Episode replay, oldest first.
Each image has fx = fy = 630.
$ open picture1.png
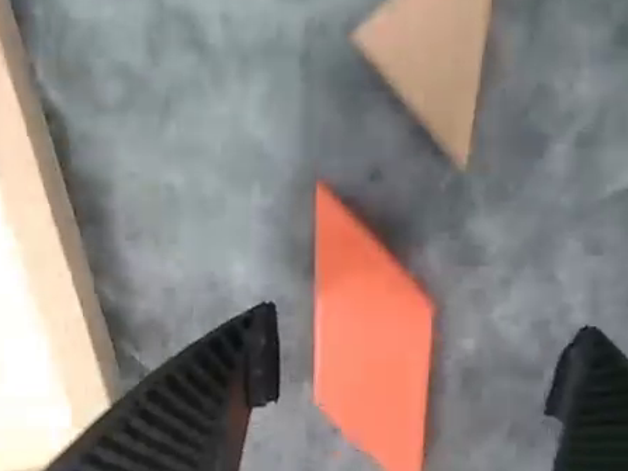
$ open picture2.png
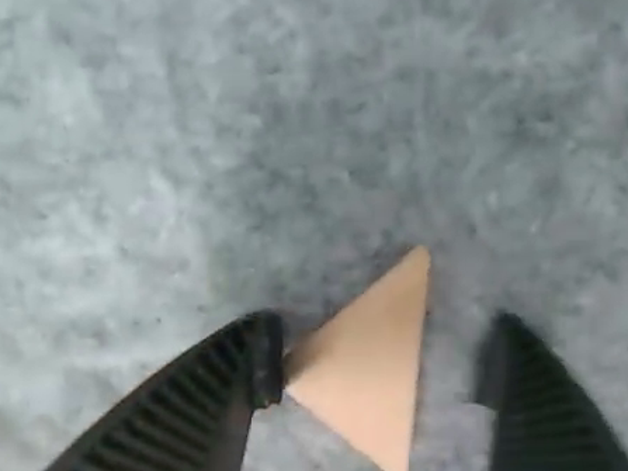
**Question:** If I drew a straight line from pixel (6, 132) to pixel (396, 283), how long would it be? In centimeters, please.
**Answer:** 6.8 centimetres

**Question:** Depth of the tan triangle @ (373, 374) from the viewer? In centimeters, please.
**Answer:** 11.3 centimetres

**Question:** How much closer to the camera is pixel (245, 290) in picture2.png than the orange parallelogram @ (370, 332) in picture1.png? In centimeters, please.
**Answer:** 2.8 centimetres

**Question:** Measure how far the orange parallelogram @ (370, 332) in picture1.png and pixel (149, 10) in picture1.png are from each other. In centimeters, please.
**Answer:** 8.1 centimetres

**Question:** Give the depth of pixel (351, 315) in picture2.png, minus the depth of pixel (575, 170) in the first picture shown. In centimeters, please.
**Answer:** -2.2 centimetres

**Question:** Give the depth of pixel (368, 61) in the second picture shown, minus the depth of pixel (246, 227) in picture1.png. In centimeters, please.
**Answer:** -4.3 centimetres

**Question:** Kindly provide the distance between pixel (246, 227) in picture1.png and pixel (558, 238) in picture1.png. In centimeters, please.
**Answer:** 6.8 centimetres

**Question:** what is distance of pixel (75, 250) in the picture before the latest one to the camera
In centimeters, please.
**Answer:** 13.8 centimetres

